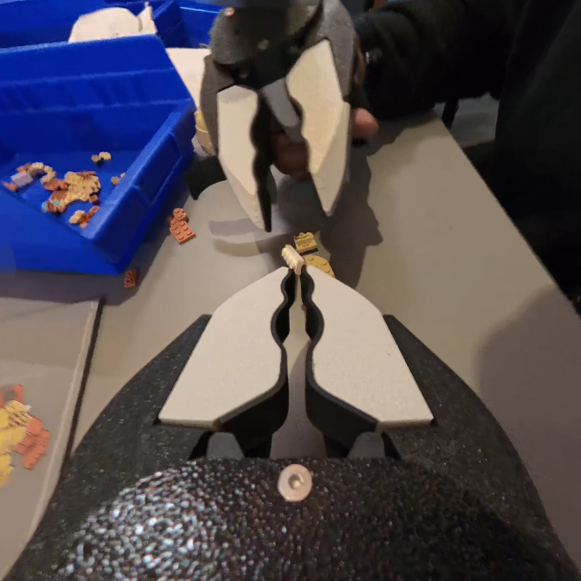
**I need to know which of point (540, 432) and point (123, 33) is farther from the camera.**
Point (123, 33)

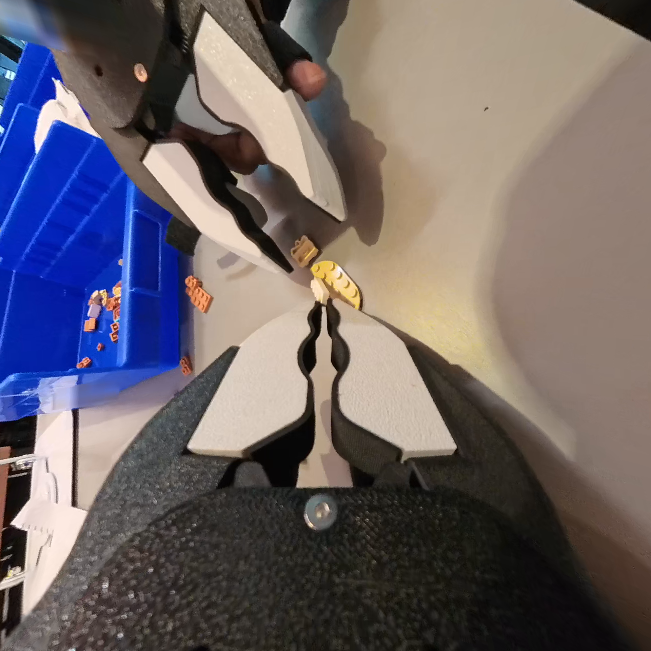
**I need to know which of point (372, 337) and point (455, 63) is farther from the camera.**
Point (455, 63)

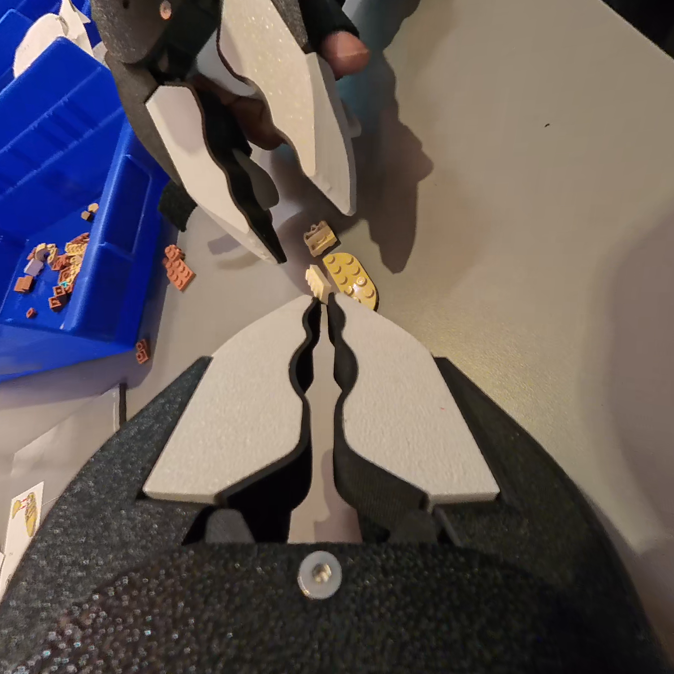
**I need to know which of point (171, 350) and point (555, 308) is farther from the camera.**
Point (171, 350)

